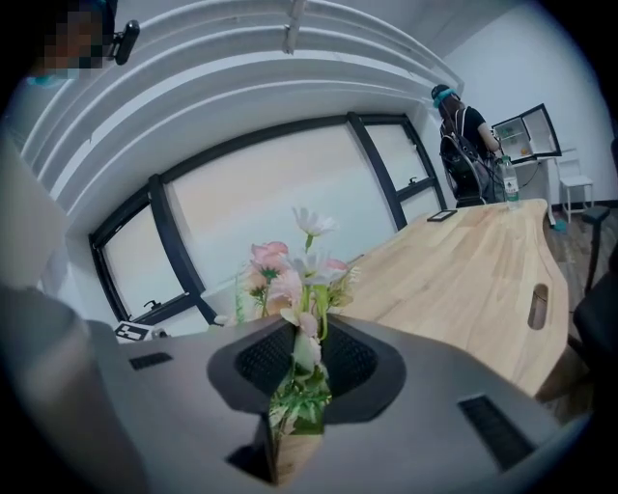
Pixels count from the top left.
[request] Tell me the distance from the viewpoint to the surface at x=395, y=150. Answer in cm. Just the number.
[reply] 128.6
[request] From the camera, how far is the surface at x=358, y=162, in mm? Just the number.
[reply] 1166
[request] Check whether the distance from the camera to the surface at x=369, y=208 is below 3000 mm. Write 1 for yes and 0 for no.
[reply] 1
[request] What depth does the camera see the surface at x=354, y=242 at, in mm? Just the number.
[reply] 1158
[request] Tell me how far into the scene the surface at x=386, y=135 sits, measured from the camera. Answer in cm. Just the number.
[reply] 125.3
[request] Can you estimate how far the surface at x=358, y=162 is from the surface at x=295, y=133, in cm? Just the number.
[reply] 59.4
